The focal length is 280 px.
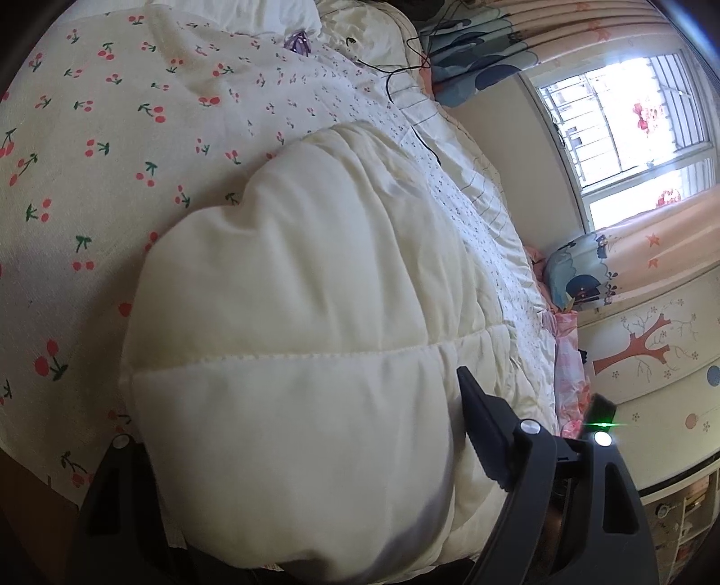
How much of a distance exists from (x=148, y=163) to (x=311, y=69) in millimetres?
284

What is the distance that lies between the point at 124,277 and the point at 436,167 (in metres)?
0.667

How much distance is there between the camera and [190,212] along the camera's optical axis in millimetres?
108

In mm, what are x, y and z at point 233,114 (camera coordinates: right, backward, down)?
(-85, -139, -124)

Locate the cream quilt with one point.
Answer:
(288, 288)

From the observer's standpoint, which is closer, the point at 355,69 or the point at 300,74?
the point at 300,74

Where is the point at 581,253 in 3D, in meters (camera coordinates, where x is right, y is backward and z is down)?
(1.113, -1.060, -0.244)

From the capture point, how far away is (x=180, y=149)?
4.05 inches

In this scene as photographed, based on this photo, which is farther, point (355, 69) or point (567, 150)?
point (567, 150)

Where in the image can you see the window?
(630,131)

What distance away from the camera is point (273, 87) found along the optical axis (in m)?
0.184

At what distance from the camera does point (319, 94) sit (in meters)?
0.270

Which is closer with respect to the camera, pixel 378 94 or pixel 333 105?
pixel 333 105

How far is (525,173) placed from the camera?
101.1 cm

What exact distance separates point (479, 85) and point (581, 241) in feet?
3.017

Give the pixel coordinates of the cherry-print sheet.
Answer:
(90, 149)

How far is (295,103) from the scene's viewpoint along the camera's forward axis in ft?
0.726

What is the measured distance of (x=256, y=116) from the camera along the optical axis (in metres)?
0.163

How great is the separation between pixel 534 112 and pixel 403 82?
0.669 metres

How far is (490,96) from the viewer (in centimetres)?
80.6
